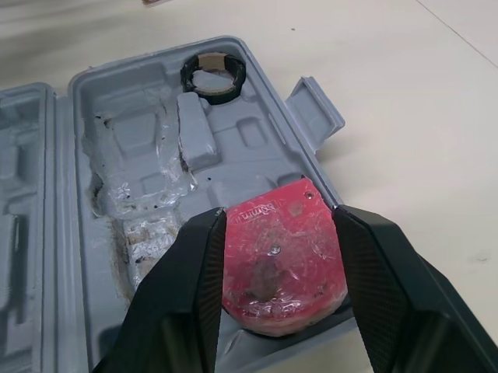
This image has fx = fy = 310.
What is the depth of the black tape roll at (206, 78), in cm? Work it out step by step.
Actual size ≈ 4.3 cm
Opposite edges: (180, 78), (245, 78)
Apparent size = 245 - 180 = 65 px
Depth = focal length · actual size / apparent size = 310 · 4.3 / 65 = 20.5 cm
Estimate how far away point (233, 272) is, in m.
0.12
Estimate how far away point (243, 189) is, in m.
0.15
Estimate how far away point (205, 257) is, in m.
0.07
